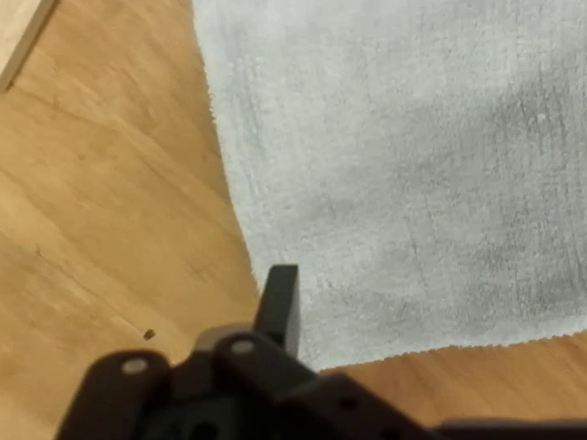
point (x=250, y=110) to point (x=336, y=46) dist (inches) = 1.7
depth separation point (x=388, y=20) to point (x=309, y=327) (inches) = 1.9
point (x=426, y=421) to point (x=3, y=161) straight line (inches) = 9.4
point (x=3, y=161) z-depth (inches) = 10.5
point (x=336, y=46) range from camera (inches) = 9.7
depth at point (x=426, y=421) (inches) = 12.5
